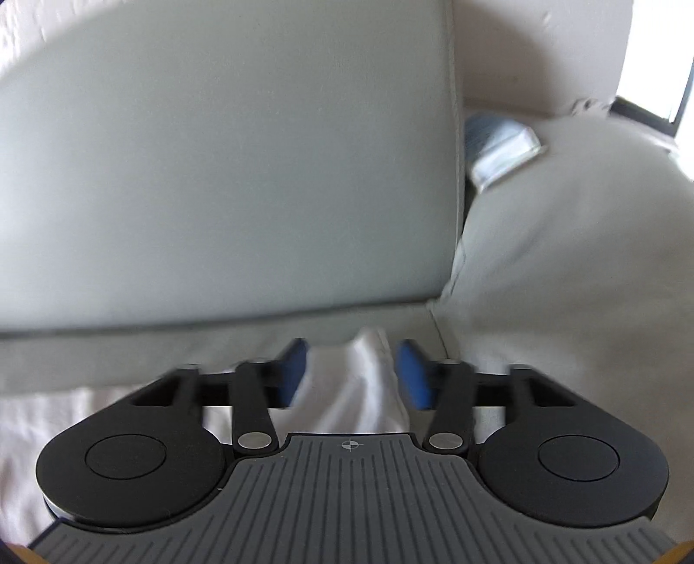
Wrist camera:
When you look at this photo, can you tell me which of the two, the backrest at <226, 165> or the spot at <459, 430>, is positioned farther away from the camera that took it? Tell me briefly.
Probably the backrest at <226, 165>.
What's the spatial distance between the spot at <459, 430> and the backrest at <226, 165>? Tell me briefly.
I'd say 21.7 centimetres.
What's the 3D distance the spot at <554, 415> to the spot at <341, 74>? Tell me briefly.
Somewhere around 23.0 centimetres.
From where this photo was taken, how far away is the spot at <365, 153>? Tell me briefly.
The camera is 21.9 centimetres from the spot at <365, 153>.
